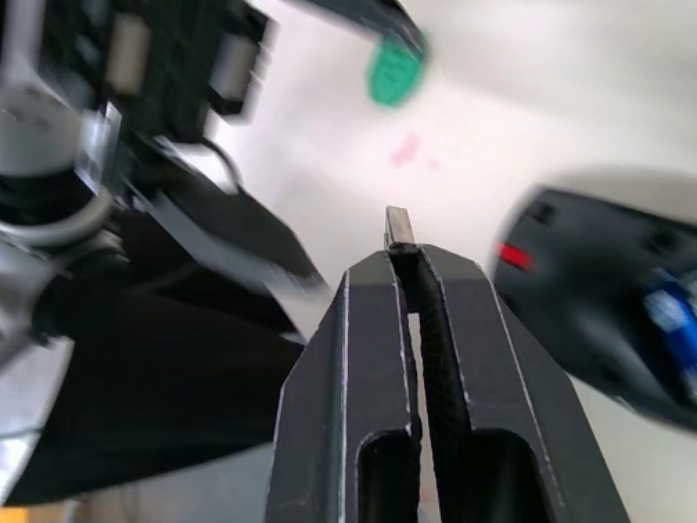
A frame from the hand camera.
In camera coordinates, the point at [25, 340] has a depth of 355 mm.
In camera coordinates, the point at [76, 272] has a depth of 324 mm.
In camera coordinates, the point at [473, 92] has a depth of 252 mm.
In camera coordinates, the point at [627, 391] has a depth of 159 mm.
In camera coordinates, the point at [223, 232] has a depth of 145 mm.
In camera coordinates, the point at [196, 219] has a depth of 148 mm.
